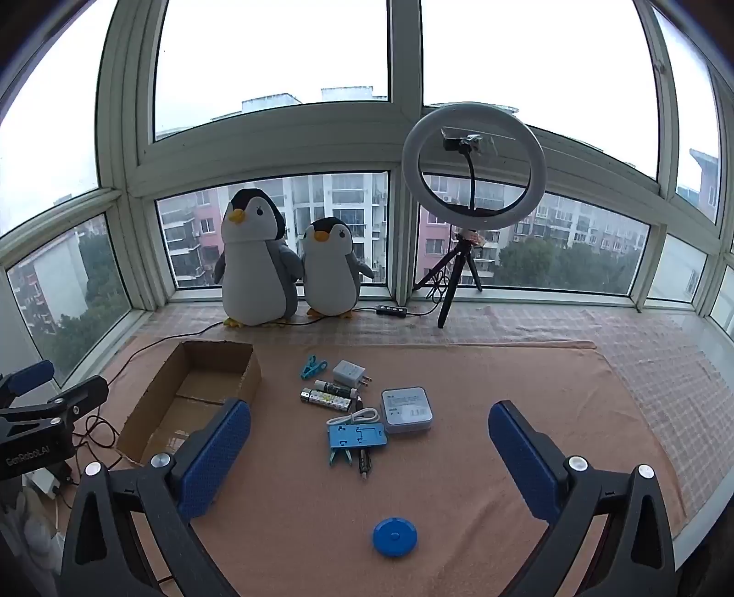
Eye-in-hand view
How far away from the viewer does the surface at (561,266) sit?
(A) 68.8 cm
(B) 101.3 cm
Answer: (A)
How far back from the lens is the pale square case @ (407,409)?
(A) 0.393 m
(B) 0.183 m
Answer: (A)
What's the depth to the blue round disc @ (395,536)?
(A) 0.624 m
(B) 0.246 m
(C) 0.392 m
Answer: (B)
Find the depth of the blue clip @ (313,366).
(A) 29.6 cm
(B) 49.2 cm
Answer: (B)
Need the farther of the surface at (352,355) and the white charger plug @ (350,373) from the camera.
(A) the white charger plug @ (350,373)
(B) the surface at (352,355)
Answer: (B)
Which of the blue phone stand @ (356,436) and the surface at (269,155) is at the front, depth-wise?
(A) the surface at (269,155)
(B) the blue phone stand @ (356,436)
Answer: (B)
